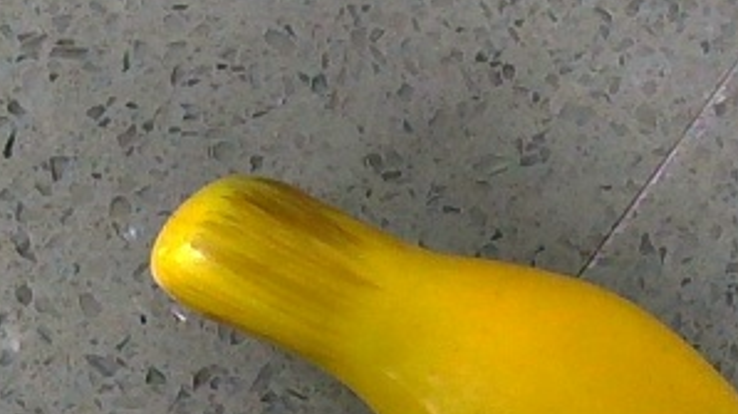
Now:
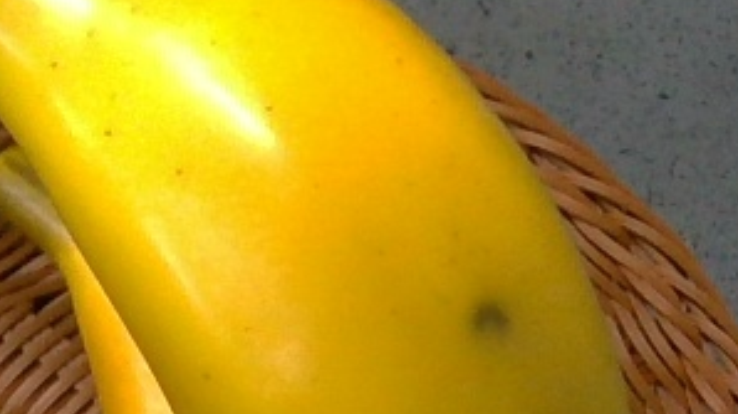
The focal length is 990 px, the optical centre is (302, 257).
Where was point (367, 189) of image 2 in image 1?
moved
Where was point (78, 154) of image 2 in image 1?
moved
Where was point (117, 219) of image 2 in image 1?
moved
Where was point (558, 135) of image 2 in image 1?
out of view
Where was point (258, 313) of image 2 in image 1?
moved
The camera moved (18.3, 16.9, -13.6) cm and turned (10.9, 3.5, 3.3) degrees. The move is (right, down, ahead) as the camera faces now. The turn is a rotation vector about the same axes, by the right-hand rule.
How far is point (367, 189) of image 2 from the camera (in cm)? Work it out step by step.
Same point in image 1: it moved, so can't triangulate
Depth ≈ 7.2 cm
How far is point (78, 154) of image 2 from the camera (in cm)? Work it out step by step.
Same point in image 1: it moved, so can't triangulate
Depth ≈ 7.7 cm
